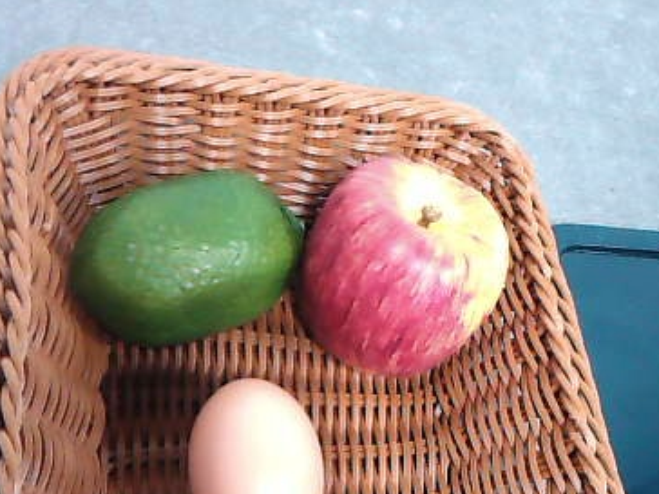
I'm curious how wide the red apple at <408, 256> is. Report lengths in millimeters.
66 mm.
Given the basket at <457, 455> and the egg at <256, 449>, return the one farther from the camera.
The basket.
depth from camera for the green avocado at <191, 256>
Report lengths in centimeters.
26.1 cm.
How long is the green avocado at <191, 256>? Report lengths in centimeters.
7.9 cm.
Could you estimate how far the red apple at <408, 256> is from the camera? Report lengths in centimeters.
26.5 cm.
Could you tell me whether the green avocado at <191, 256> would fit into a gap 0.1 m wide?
Yep.
